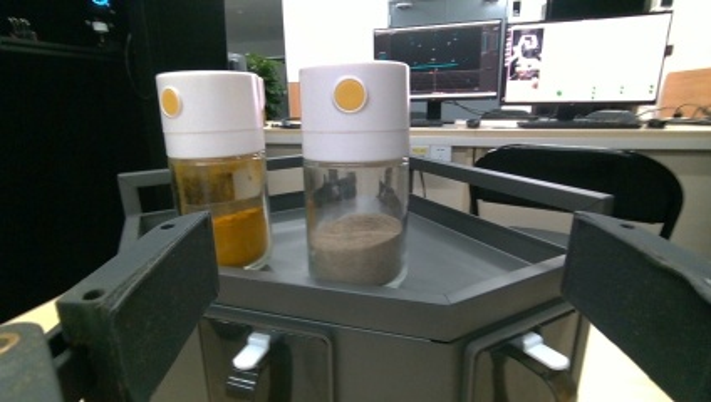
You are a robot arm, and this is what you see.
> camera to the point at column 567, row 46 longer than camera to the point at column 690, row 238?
Yes.
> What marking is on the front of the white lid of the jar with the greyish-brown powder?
A yellow-orange circle
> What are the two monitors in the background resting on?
A desk
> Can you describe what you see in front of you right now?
Two glass jars with white lids stand on a dark grey tray, one holding an orange-yellow powder and the other a greyish-brown powder. Dark gripper fingers reach in from both sides. Behind the tray are a black chair and a desk with two monitors that are switched on.
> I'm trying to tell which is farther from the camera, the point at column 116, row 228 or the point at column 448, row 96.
The point at column 448, row 96.
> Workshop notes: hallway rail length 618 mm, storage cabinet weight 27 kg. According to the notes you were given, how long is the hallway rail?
618 mm
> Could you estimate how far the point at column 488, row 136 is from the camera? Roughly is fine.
About 5 feet.
